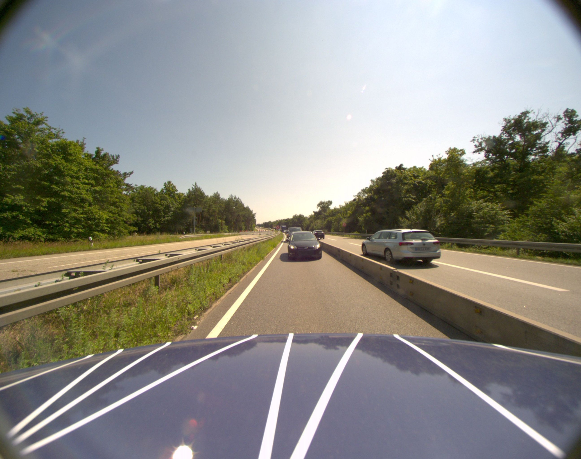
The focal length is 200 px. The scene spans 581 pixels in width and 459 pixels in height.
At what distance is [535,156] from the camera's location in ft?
81.5

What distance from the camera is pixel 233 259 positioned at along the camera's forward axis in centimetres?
878

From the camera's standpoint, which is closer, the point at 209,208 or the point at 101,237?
the point at 101,237

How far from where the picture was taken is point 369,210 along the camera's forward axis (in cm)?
3516

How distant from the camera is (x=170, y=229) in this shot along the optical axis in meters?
57.6

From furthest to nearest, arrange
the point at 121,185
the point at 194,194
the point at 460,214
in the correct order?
the point at 194,194 → the point at 121,185 → the point at 460,214

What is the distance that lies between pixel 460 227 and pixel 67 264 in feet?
85.7

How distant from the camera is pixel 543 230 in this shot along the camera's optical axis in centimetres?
1208

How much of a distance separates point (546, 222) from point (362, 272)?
13370mm

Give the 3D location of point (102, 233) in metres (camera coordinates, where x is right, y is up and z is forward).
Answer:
(-20.48, -0.19, 22.10)

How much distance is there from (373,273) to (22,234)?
24.1 metres

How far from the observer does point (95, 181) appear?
21185 millimetres

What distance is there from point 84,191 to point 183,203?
49916mm

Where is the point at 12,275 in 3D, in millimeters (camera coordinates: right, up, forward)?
(-8869, -1374, 6482)

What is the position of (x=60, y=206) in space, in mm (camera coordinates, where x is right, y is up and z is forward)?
(-19583, 2186, 17318)

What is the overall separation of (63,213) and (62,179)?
294cm

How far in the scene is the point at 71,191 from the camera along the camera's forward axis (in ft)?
58.0

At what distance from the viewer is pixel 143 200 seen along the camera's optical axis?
54.7 metres

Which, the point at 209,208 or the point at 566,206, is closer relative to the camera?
the point at 566,206

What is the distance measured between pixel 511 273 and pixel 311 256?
7.42 metres

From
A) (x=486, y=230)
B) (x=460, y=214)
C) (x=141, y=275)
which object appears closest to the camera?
(x=141, y=275)

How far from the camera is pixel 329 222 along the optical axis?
7221 centimetres

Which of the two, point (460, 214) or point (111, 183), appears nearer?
point (460, 214)
